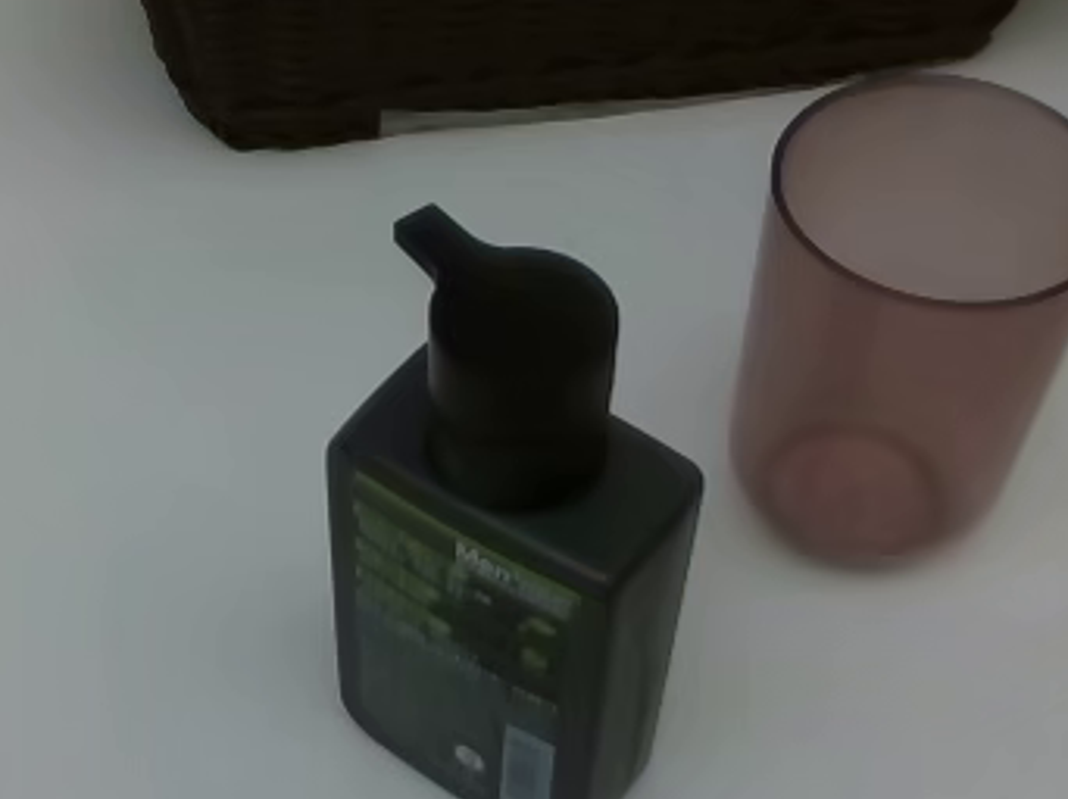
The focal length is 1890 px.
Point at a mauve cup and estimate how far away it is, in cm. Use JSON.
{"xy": [916, 316], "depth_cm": 36.3}
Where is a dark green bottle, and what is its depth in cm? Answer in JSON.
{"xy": [513, 572], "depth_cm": 32.8}
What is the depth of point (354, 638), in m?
0.386
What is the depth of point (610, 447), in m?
0.333
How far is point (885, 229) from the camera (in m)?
0.412
